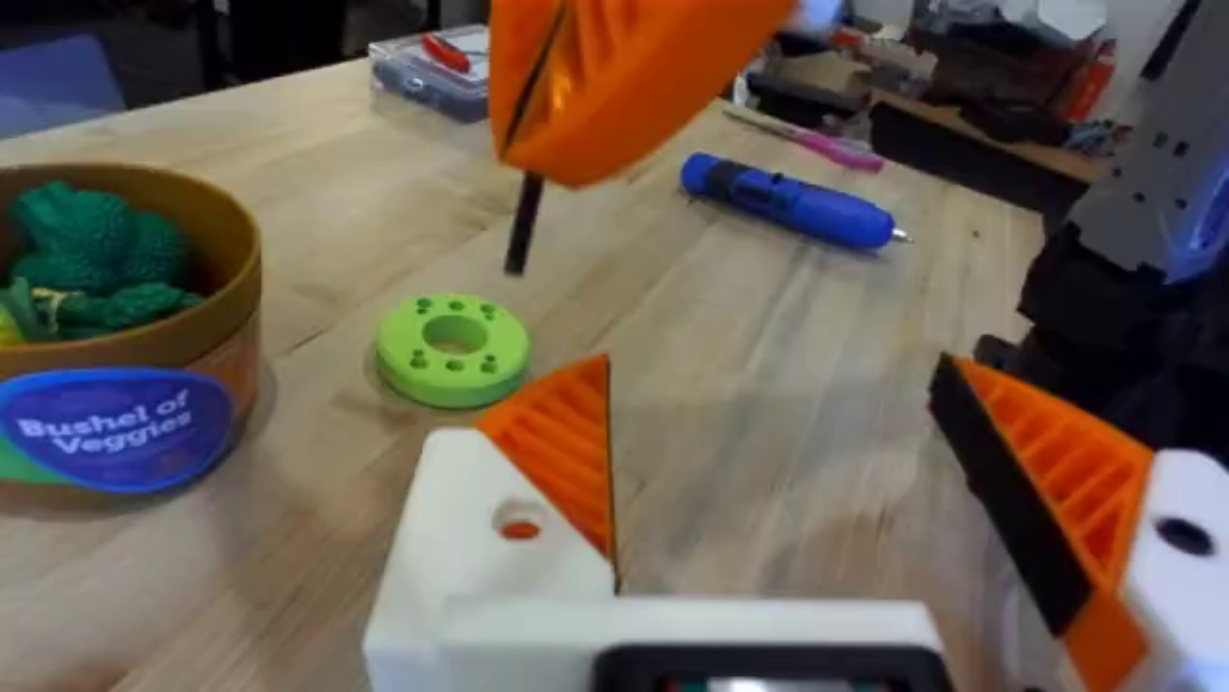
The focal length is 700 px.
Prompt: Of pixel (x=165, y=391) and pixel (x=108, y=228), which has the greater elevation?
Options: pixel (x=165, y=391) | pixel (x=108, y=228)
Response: pixel (x=108, y=228)

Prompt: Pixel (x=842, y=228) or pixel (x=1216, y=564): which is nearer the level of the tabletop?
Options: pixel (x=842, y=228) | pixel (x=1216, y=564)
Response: pixel (x=842, y=228)

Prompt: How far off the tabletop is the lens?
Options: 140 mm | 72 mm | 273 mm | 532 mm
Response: 273 mm

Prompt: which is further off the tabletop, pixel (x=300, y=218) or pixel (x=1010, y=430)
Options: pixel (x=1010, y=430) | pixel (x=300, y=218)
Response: pixel (x=1010, y=430)

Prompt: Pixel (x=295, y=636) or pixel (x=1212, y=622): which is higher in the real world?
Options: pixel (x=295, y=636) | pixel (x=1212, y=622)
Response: pixel (x=1212, y=622)

